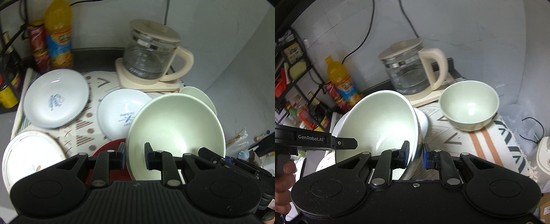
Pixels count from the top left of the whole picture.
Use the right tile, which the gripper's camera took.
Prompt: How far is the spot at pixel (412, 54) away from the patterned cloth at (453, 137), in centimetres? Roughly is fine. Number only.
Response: 25

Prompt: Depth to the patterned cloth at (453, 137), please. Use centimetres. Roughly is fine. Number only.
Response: 32

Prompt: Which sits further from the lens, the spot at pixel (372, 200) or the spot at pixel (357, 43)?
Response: spot at pixel (357, 43)

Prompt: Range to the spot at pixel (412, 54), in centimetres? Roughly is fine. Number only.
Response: 33

